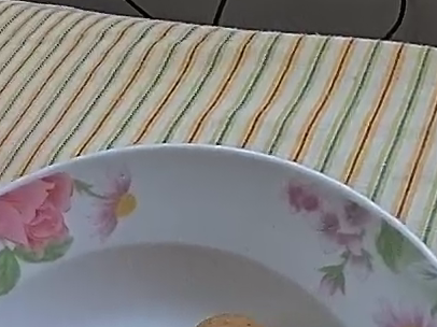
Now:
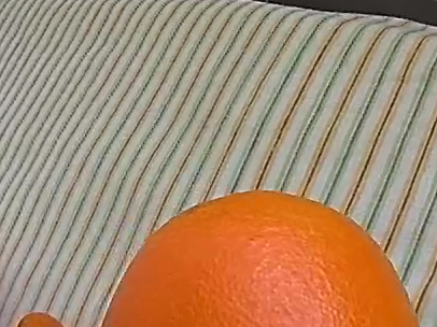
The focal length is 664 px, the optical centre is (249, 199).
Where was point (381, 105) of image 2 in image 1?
[20, 62]
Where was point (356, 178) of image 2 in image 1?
out of view
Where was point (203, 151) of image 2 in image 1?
out of view
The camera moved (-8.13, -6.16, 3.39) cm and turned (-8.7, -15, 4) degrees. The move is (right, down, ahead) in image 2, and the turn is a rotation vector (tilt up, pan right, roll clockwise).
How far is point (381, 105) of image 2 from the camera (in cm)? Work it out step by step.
Same point in image 1: (20, 62)
Lens distortion: too large to triangulate
Depth by eye ≈ 24.2 cm
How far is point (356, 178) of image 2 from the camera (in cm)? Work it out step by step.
Same point in image 1: out of view, so can't triangulate
Depth by eye ≈ 23.3 cm
